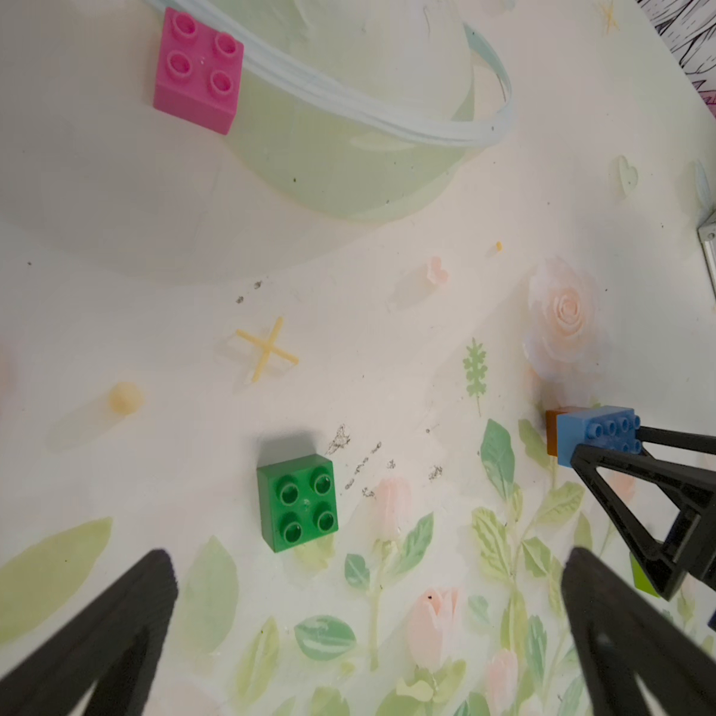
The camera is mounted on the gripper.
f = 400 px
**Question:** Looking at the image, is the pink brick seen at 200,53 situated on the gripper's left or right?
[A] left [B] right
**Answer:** A

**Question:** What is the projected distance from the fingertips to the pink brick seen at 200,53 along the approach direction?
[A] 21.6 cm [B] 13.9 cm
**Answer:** B

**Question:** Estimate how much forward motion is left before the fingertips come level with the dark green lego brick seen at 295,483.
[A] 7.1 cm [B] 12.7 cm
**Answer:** A

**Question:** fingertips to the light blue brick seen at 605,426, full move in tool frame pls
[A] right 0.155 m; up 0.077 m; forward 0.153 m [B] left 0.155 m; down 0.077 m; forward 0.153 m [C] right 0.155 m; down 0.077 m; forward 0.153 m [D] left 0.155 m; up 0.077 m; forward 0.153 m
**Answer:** C

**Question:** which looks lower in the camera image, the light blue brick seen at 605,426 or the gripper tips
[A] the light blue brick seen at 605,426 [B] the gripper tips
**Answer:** B

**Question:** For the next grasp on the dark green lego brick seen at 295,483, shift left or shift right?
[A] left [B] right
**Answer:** A

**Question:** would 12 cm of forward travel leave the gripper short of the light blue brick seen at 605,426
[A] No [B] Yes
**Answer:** B

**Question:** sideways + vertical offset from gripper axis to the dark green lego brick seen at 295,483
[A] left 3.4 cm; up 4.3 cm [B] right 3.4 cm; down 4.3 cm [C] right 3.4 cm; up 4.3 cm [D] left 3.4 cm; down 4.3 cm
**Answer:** D

